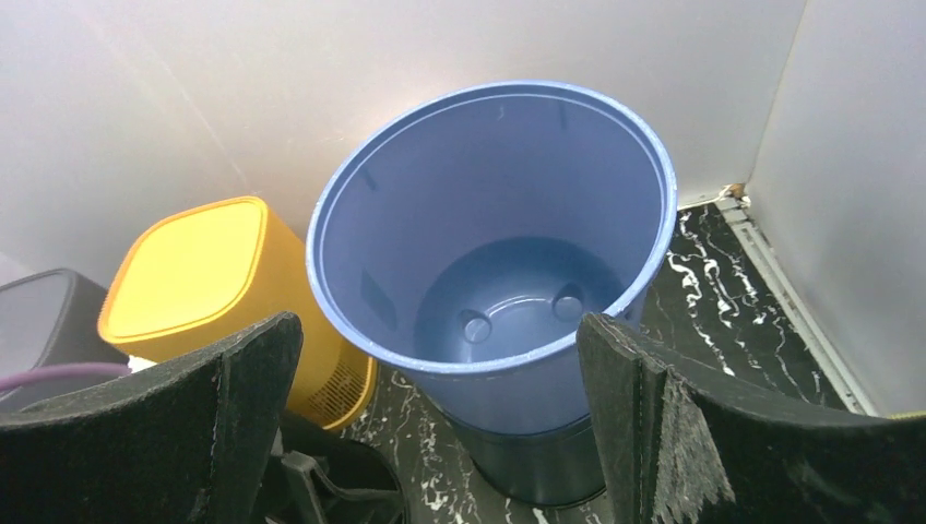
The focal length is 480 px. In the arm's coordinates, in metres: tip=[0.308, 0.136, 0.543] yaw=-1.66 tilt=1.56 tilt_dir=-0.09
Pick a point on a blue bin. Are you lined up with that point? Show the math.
Blue bin: pixel (493, 217)
Going straight down, the gripper lands at: (540, 499)
Error right in the picture ≈ -0.014 m
Error up in the picture ≈ 0.258 m
Picture right, in the arm's axes = (cos(yaw), sin(yaw)) = (cos(-1.66), sin(-1.66)) = (-0.089, -0.996)
Picture up, in the arm's axes = (-sin(yaw), cos(yaw)) = (0.996, -0.089)
Move = error right × picture right + error up × picture up = -0.014 × (-0.089, -0.996) + 0.258 × (0.996, -0.089) = (0.258, -0.009) m
Target = tip + move = (0.308, 0.136) + (0.258, -0.009) = (0.566, 0.127) m
Length of the move = √(0.258² + (-0.009)²) = 0.258 m
Lined up (within 0.02 m)? 0.258 ≥ 0.02, so no
